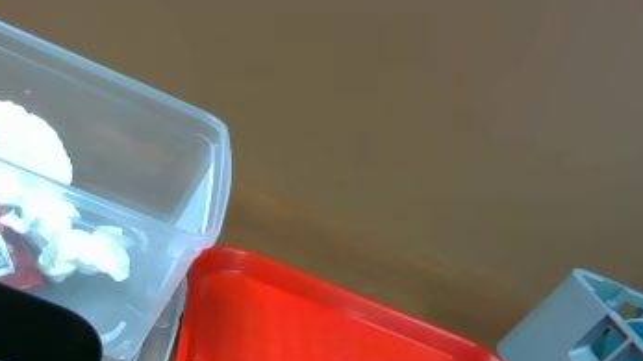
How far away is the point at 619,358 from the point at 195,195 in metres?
0.342

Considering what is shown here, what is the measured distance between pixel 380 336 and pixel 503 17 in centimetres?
31.3

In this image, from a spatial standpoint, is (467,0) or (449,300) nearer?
(467,0)

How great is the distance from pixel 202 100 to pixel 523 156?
1.085ft

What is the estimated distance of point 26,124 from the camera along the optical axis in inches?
15.83

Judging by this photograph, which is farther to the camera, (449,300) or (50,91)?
(449,300)

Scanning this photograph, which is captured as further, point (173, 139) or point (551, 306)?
point (551, 306)

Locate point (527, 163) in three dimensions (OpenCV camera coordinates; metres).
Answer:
(0.206, -0.015, 0.664)

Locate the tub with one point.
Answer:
(160,211)

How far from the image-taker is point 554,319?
550mm

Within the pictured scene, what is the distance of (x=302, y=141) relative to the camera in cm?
61.9

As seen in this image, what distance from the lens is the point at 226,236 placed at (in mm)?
513

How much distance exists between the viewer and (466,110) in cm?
62.9

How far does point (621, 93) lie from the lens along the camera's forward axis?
0.644m

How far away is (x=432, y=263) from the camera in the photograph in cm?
69.9

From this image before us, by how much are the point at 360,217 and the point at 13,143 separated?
1.241ft

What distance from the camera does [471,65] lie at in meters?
0.611

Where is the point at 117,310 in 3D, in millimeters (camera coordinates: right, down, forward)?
(-108, 69, 304)
